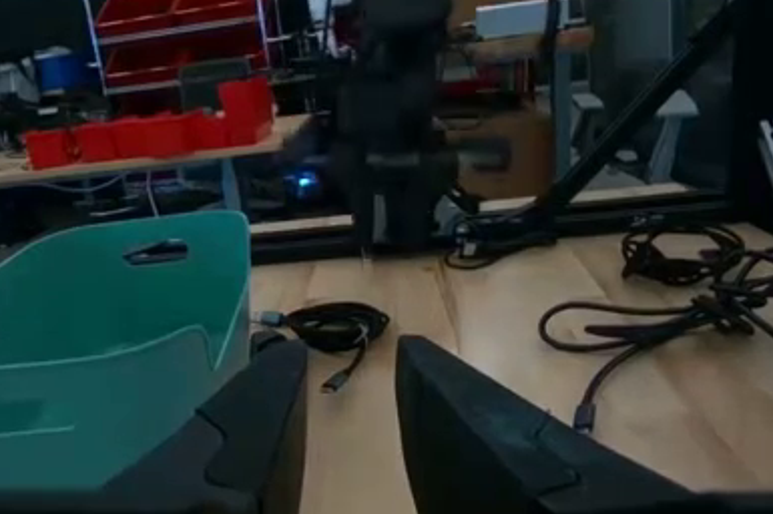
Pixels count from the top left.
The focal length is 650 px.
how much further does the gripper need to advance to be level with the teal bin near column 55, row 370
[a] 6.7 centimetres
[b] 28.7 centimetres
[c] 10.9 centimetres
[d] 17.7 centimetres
[d] 17.7 centimetres
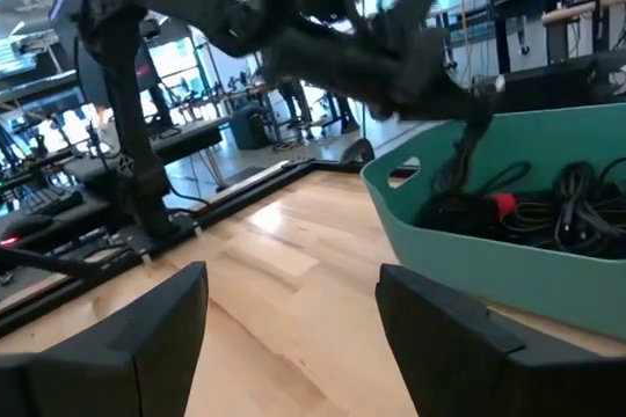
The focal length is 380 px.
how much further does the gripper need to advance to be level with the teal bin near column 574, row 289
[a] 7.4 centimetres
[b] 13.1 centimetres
[b] 13.1 centimetres
